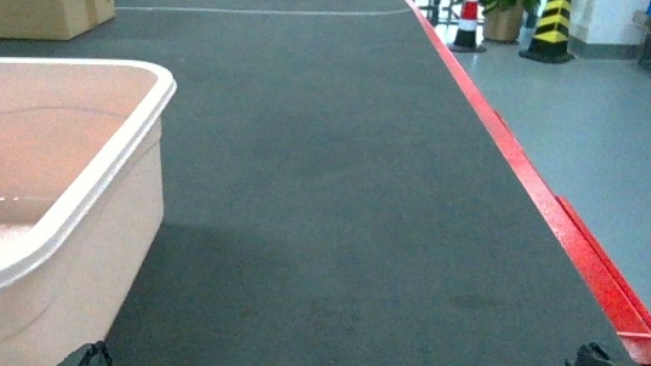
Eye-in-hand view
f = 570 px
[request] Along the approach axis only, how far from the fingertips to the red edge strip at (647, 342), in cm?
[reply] ~25.9 centimeters
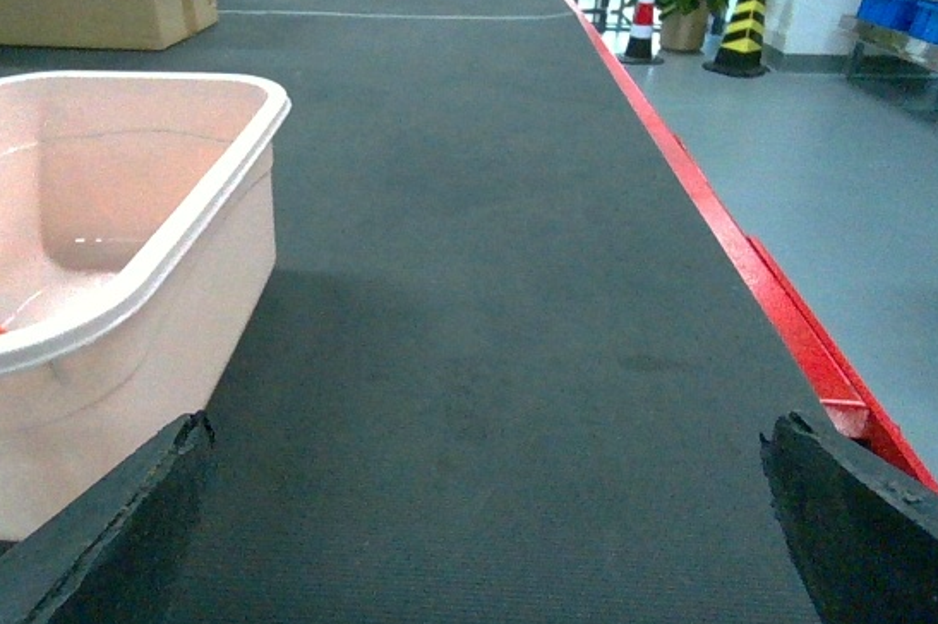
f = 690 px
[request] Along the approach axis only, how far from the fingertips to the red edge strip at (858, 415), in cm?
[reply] ~25.7 centimeters
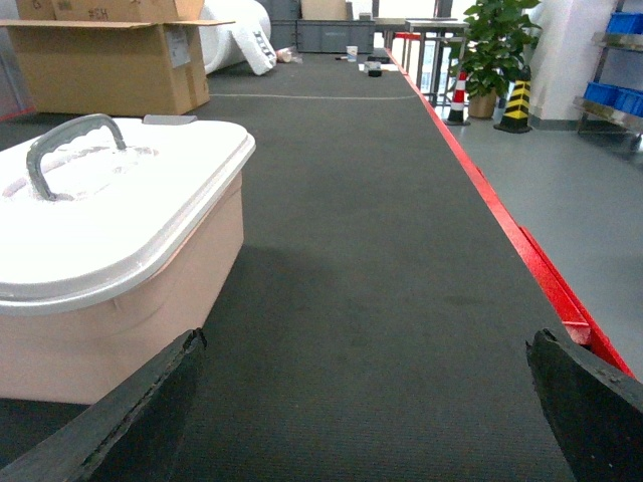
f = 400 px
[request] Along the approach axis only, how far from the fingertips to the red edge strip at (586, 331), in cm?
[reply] ~25.7 centimeters
